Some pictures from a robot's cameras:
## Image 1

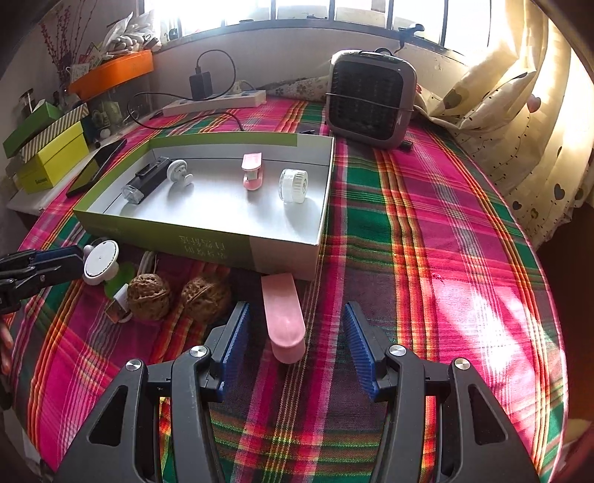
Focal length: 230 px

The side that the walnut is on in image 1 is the left.
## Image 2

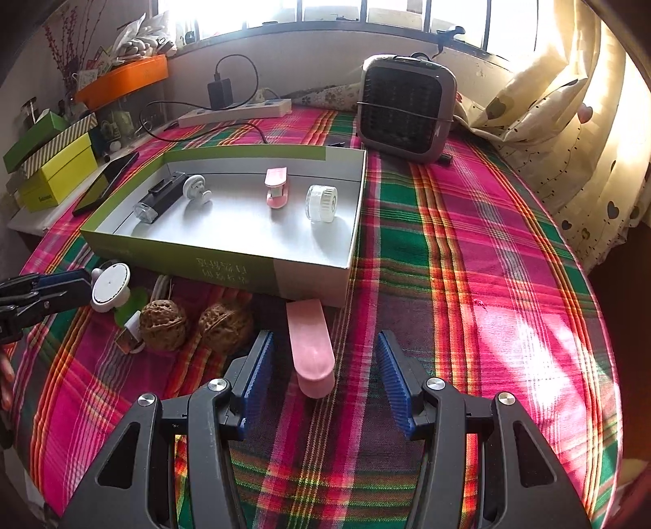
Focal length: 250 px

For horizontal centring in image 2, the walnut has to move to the right.
